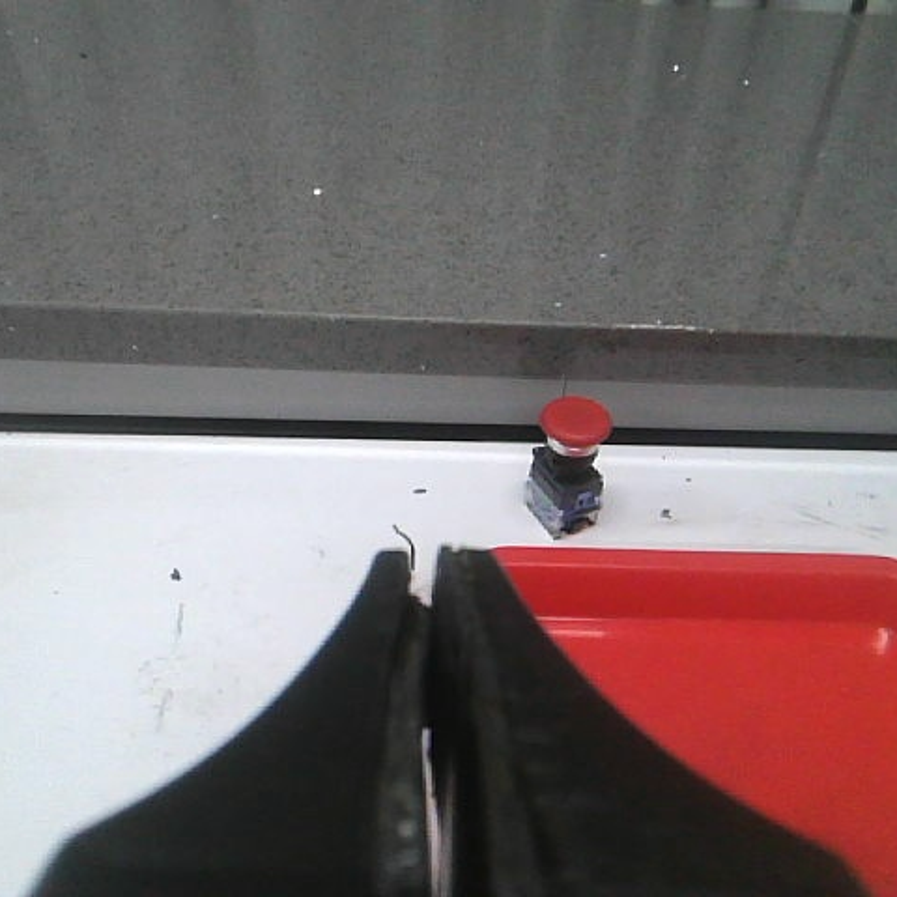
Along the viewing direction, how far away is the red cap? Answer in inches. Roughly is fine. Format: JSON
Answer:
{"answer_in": 19}
